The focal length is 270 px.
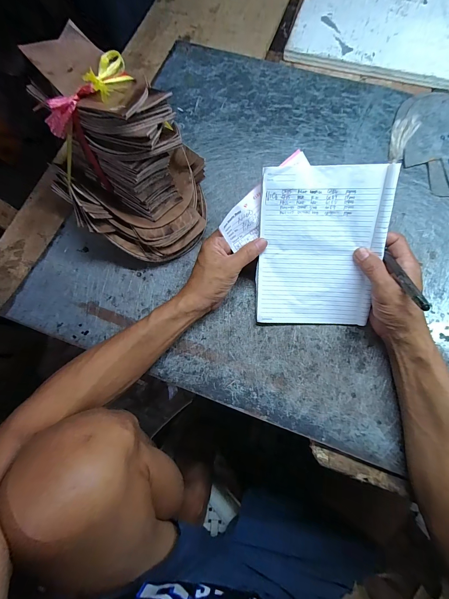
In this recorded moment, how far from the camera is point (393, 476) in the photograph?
1.020 ft

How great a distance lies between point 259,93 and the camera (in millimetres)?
501

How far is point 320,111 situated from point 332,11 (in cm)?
24.5

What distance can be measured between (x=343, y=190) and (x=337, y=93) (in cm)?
32.4

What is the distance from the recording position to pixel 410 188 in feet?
1.413

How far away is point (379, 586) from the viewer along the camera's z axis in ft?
3.136

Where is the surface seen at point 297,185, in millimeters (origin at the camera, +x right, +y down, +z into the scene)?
(87, -137, 319)

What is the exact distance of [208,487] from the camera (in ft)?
1.763

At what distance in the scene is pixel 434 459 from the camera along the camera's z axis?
10.84 inches

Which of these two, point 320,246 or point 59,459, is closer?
point 59,459

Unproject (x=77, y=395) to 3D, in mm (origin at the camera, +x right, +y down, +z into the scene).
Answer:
(-156, 102, 282)

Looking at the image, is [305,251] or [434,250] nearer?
[305,251]

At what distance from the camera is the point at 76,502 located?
202 mm

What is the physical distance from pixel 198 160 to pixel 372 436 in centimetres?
43.0

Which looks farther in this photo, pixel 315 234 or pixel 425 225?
pixel 425 225

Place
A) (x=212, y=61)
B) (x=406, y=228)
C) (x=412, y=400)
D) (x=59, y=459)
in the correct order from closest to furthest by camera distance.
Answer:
(x=59, y=459), (x=412, y=400), (x=406, y=228), (x=212, y=61)

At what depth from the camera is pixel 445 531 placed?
260mm

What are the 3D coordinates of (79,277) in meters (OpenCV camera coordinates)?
(-0.218, -0.033, 0.398)

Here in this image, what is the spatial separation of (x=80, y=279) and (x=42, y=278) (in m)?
0.055

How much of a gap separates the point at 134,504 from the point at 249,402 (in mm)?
158

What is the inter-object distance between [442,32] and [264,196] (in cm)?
56.1

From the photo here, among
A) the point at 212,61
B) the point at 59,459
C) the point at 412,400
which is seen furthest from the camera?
the point at 212,61

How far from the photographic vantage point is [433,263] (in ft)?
1.281
